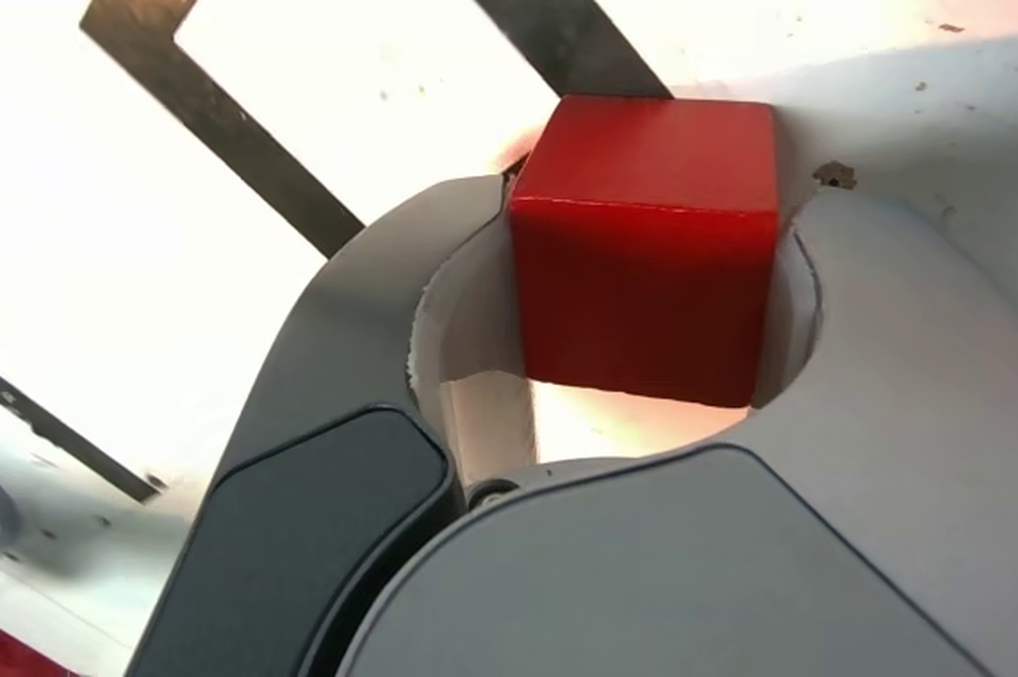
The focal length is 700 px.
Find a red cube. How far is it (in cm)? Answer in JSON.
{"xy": [648, 246], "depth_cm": 10.2}
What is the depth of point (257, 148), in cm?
16.6
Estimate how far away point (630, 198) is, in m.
0.101
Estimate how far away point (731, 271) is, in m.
0.100
